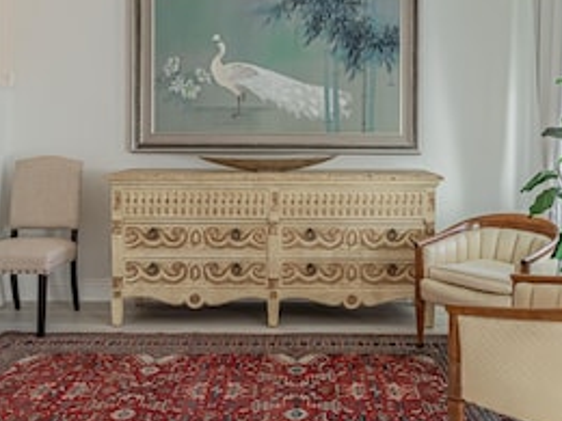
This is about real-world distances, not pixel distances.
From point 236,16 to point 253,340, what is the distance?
2227 millimetres

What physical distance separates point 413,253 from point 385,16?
5.59 ft

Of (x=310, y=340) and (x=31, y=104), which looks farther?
(x=31, y=104)

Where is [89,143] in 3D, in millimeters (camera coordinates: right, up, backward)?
(-1369, 500, -4860)

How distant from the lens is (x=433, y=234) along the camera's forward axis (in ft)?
14.0

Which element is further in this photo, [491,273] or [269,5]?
[269,5]

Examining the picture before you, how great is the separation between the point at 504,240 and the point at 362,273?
897mm

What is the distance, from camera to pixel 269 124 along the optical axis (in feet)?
15.5

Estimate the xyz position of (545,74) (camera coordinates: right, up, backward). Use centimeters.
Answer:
(170, 87, -413)

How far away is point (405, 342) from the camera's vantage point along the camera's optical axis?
4.00 metres

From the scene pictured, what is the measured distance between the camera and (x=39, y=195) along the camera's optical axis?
15.2 feet

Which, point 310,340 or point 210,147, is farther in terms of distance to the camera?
point 210,147

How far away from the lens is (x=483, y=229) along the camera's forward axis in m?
4.04

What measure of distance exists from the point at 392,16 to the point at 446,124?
2.86ft

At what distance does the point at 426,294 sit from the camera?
146 inches

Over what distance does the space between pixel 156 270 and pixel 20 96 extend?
173 centimetres

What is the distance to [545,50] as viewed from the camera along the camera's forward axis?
4145 mm

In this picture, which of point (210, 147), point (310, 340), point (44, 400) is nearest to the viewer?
point (44, 400)

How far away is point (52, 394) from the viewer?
10.7ft

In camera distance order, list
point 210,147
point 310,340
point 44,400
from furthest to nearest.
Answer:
point 210,147 > point 310,340 > point 44,400

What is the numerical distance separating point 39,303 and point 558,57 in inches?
136

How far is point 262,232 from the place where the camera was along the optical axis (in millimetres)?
4260

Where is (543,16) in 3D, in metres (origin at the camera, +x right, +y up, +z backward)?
(1.72, 1.28, -4.19)
